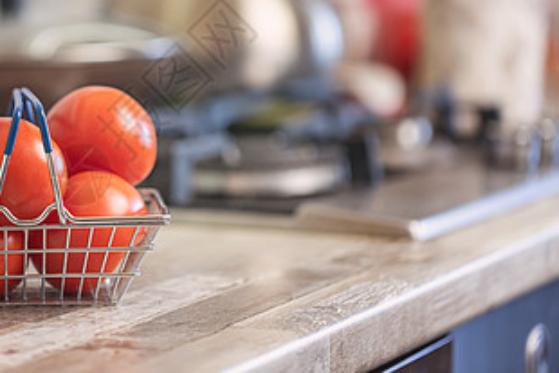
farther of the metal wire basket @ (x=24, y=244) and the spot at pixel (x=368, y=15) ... spot at pixel (x=368, y=15)
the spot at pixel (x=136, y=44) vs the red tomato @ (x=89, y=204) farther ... spot at pixel (x=136, y=44)
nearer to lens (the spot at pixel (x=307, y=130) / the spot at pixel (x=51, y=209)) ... spot at pixel (x=51, y=209)
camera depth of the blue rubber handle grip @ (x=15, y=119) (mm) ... 999
